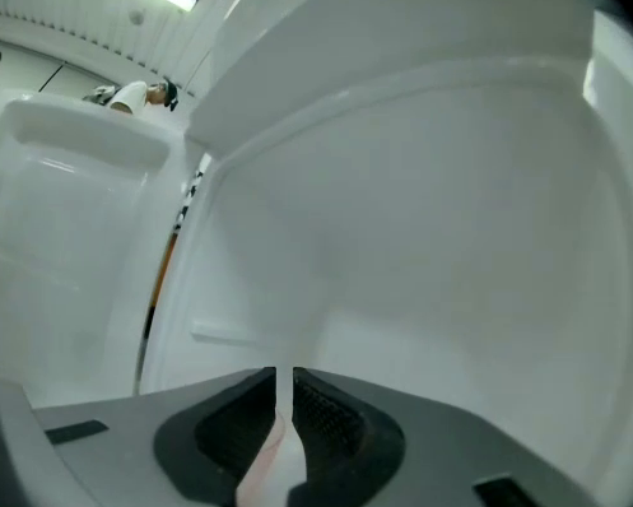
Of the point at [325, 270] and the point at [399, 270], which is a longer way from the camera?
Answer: The point at [325, 270]
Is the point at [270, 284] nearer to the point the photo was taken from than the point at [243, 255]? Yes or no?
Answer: No
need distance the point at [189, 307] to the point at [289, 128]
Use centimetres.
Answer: 16.6 centimetres
